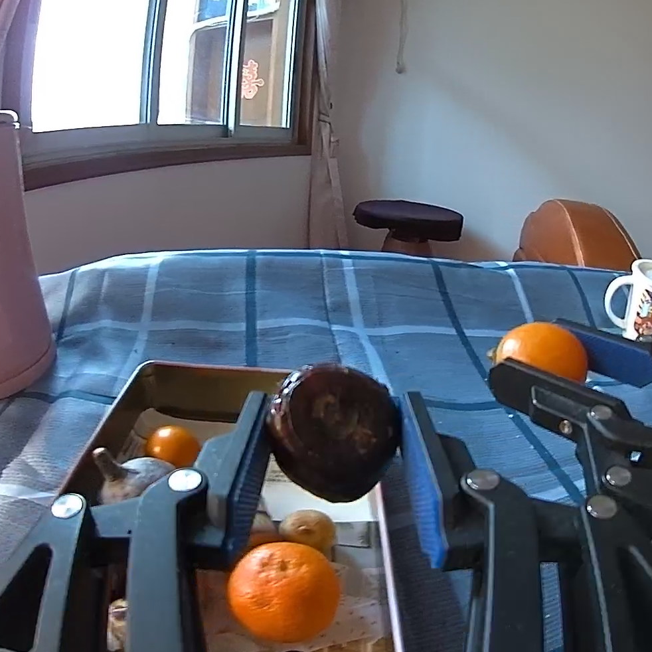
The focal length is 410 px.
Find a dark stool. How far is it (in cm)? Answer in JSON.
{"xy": [413, 225], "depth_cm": 205.4}
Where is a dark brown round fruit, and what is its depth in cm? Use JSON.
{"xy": [332, 422], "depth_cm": 10.4}
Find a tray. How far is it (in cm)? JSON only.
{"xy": [178, 390], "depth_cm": 26.0}
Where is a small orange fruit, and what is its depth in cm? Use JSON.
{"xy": [281, 587], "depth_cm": 12.7}
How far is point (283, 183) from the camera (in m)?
2.138
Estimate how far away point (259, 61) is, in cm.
186.6
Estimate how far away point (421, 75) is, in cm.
221.4
